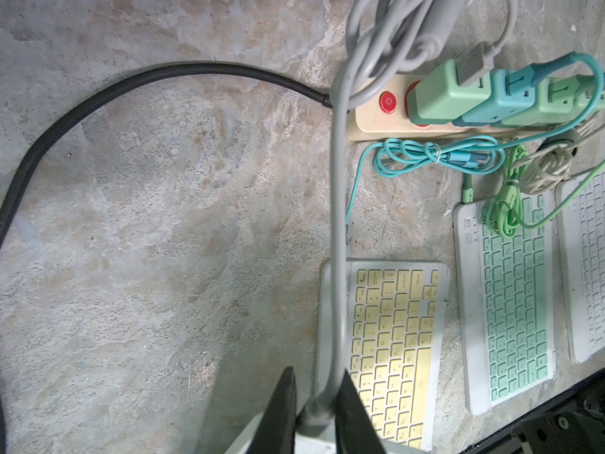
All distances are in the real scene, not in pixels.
What's the straight distance from pixel (23,348) over to pixel (419,247)? Tell me briefly. Just about 13.8 in.
Pixel (286,38) is how far from the camera? Tell me briefly. Depth: 8.9 in.
In this image, is pixel (23,348) over 4 in away from the camera? yes
What's the camera depth reading for pixel (93,370)? Tell me briefly. It's roughly 8.2 in from the lens.
depth of pixel (419,247)
Tell me briefly. About 10.7 in from the camera.
